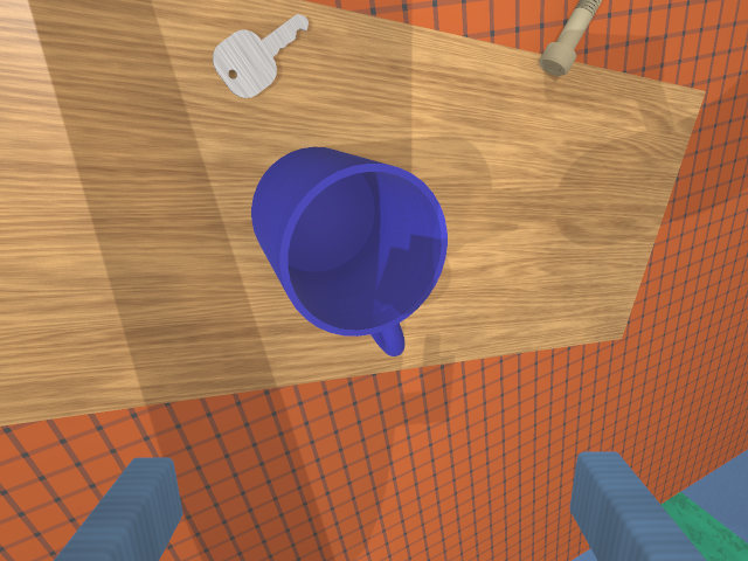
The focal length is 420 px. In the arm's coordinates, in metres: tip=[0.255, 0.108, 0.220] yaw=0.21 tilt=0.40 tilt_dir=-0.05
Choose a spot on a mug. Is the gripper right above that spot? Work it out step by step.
Mug: pixel (351, 241)
Going straight down, the gripper lands at: (261, 258)
Error right in the image ≈ 0.052 m
Error up in the image ≈ 0.004 m
Image right, in the arm's axes = (cos(yaw), sin(yaw)) = (cos(0.21), sin(0.21)) = (0.978, 0.208)
Image up, in the arm's axes = (-sin(yaw), cos(yaw)) = (-0.208, 0.978)
Move = error right × image right + error up × image up = 0.052 × (0.978, 0.208) + 0.004 × (-0.208, 0.978) = (0.050, 0.015) m
Target = tip + move = (0.255, 0.108) + (0.050, 0.015) = (0.305, 0.123) m
Distance to move = √(0.050² + 0.015²) = 0.052 m
Lined up (within 0.02 m)? 0.052 ≥ 0.02, so no
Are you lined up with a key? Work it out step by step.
Key: pixel (254, 56)
Going straight down, the gripper lands at: (261, 258)
Error right in the image ≈ 0.008 m
Error up in the image ≈ 0.099 m
Image right, in the arm's axes = (cos(yaw), sin(yaw)) = (cos(0.21), sin(0.21)) = (0.978, 0.208)
Image up, in the arm's axes = (-sin(yaw), cos(yaw)) = (-0.208, 0.978)
Move = error right × image right + error up × image up = 0.008 × (0.978, 0.208) + 0.099 × (-0.208, 0.978) = (-0.013, 0.098) m
Target = tip + move = (0.255, 0.108) + (-0.013, 0.098) = (0.242, 0.206) m
Distance to move = √((-0.013)² + 0.098²) = 0.099 m
Lined up (within 0.02 m)? 0.099 ≥ 0.02, so no
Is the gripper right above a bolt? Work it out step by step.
Bolt: pixel (568, 39)
Going straight down, the gripper lands at: (261, 258)
Error right in the image ≈ 0.187 m
Error up in the image ≈ 0.113 m
Image right, in the arm's axes = (cos(yaw), sin(yaw)) = (cos(0.21), sin(0.21)) = (0.978, 0.208)
Image up, in the arm's axes = (-sin(yaw), cos(yaw)) = (-0.208, 0.978)
Move = error right × image right + error up × image up = 0.187 × (0.978, 0.208) + 0.113 × (-0.208, 0.978) = (0.159, 0.149) m
Target = tip + move = (0.255, 0.108) + (0.159, 0.149) = (0.414, 0.257) m
Distance to move = √(0.159² + 0.149²) = 0.218 m
Lined up (within 0.02 m)? 0.218 ≥ 0.02, so no
